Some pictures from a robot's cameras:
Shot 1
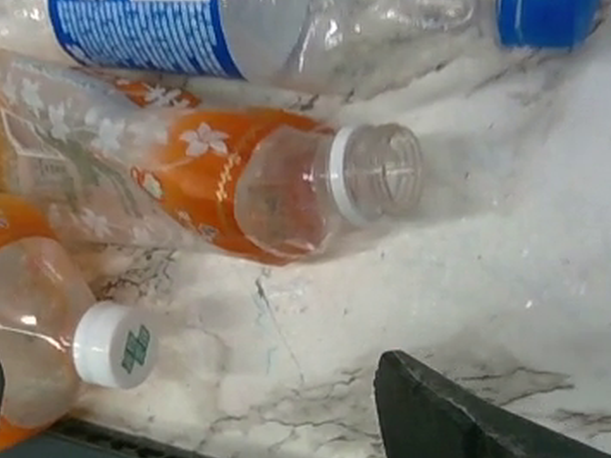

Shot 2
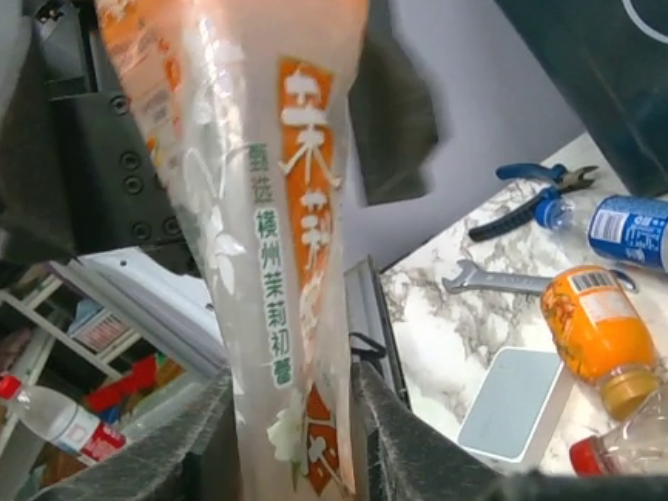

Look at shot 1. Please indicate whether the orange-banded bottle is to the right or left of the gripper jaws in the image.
left
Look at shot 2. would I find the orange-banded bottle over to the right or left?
right
